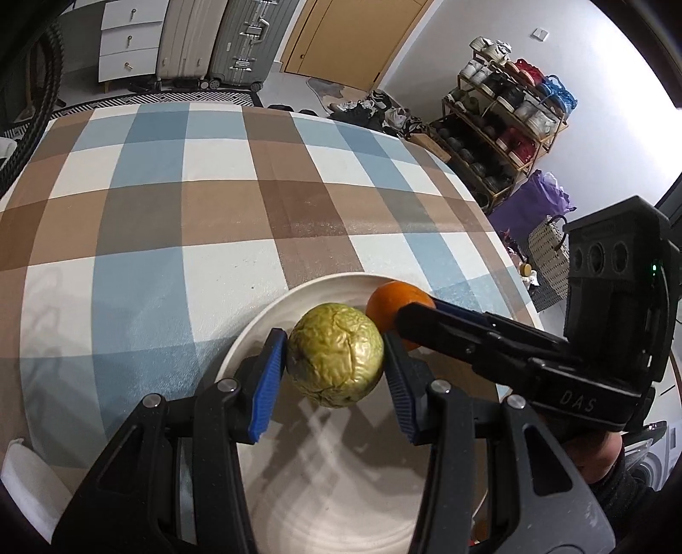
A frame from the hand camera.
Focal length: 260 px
1. Is the yellow-green round fruit at pixel (x=335, y=347) under 3 inches across? Yes or no?
Yes
2. How far should the yellow-green round fruit at pixel (x=335, y=347) move left/right, up/down and forward/back, in the camera's frame, to reach where the cream plate at pixel (x=332, y=480) is? I need it in inches. Roughly is fine.
0 inches left / 4 inches down / 1 inch forward
